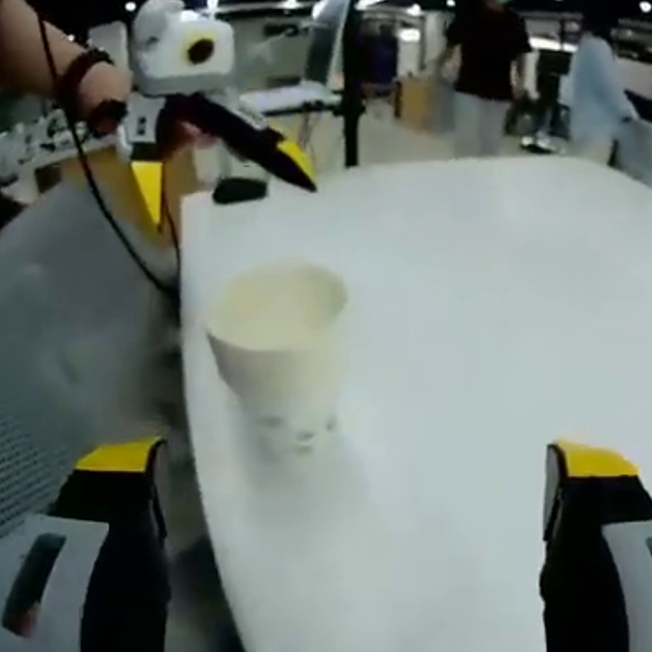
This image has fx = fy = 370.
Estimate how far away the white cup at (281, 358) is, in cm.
17.6
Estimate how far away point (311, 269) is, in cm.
19.8
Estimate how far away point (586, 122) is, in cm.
179.1
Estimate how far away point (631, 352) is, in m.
0.284
